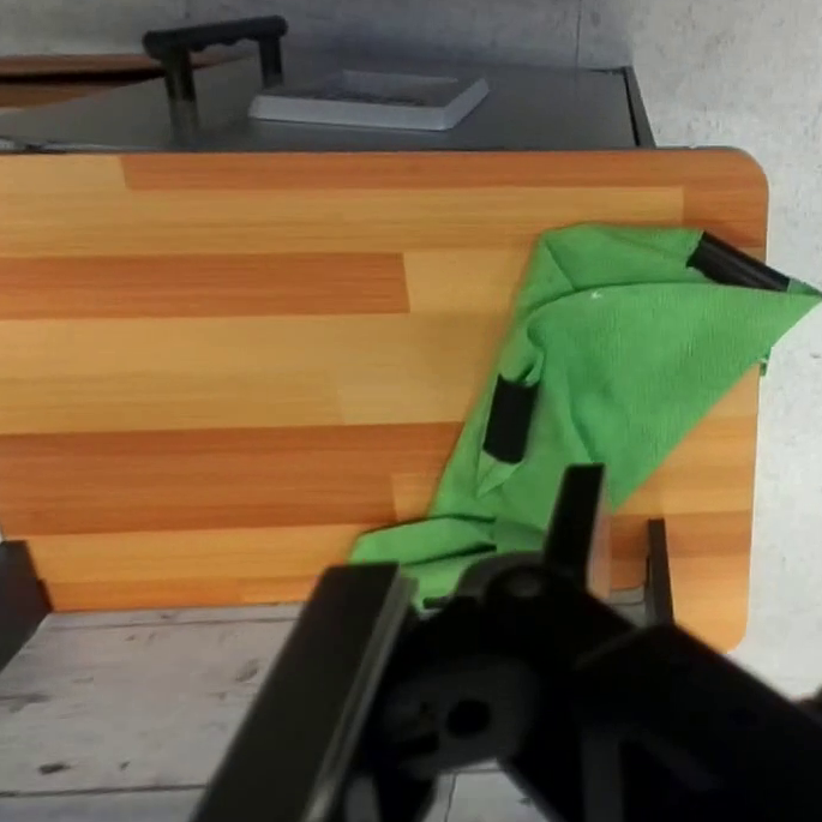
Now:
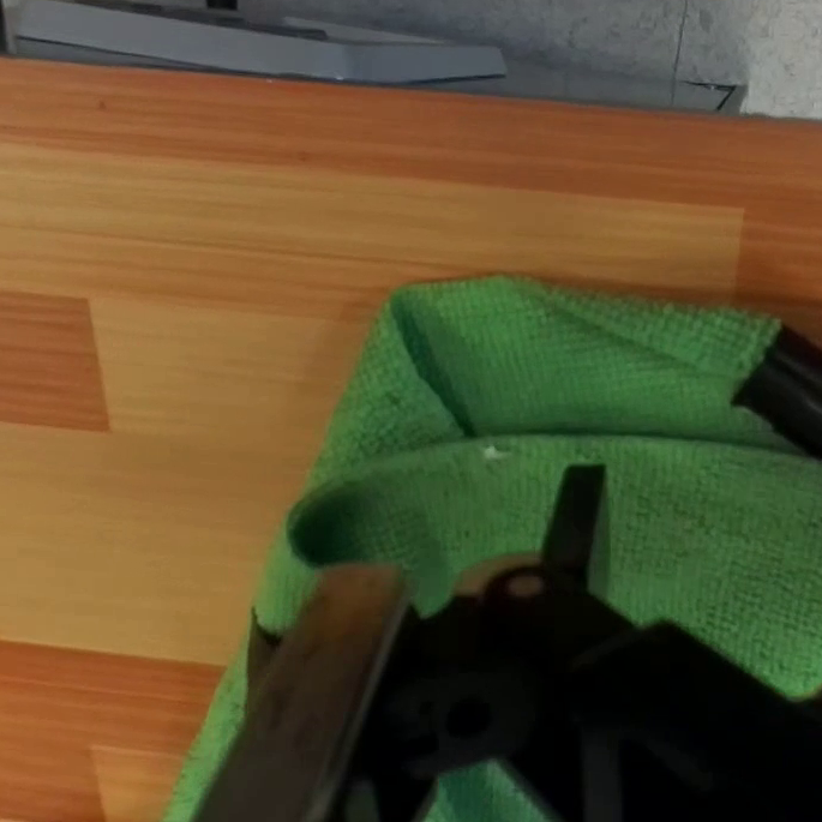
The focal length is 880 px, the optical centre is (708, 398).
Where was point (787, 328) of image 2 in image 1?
[706, 232]
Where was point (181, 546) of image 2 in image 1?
[439, 364]
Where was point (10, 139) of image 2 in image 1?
[367, 185]
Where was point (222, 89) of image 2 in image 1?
[464, 156]
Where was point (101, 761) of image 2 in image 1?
[396, 482]
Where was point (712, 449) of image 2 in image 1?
[683, 283]
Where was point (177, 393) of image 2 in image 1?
[439, 290]
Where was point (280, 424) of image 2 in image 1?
[487, 299]
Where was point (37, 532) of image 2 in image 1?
[368, 366]
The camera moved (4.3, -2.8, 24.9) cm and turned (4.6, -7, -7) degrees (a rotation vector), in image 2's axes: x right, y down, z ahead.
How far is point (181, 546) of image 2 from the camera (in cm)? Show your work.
Match in image 1: (439, 364)
Lens distortion: small
With the camera's turn undone = (439, 364) rotated by (-4.6, 7, 7) degrees = (555, 409)
Parallax in x = 555 − 181 = 374 px
Pixels from centre = 555 − 708 = -153 px
Depth = (focal length × move right − pixels from centre × move ahead) ÷ parallax = (880 × 4.3 − (-153) × 24.9) ÷ 374 = (3784 − (-3809.7)) ÷ 374 = 7593.7 ÷ 374 = 20.3 cm
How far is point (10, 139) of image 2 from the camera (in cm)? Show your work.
Match in image 1: (367, 185)
Lens distortion: small
With the camera's turn undone = (367, 185) rotated by (-4.6, 7, 7) degrees = (512, 233)
Parallax in x = 512 − 10 = 502 px
Pixels from centre = 512 − 708 = -196 px
Depth = (focal length × move right − pixels from centre × move ahead) ÷ parallax = (880 × 4.3 − (-196) × 24.9) ÷ 502 = (3784 − (-4880.4)) ÷ 502 = 8664.4 ÷ 502 = 17.3 cm
